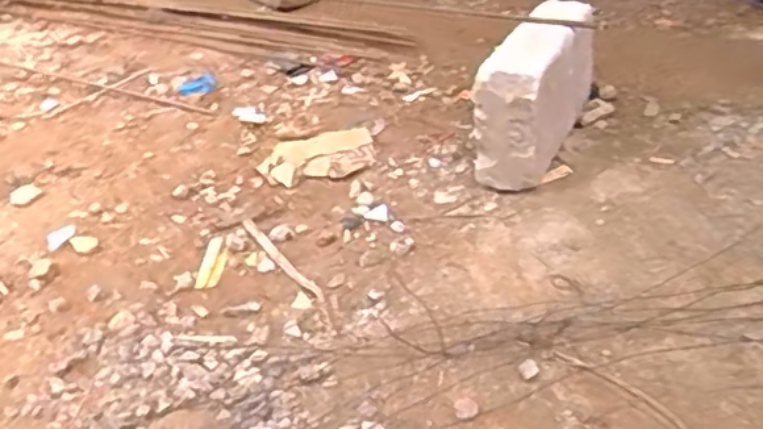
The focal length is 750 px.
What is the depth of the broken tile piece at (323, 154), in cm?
133.1
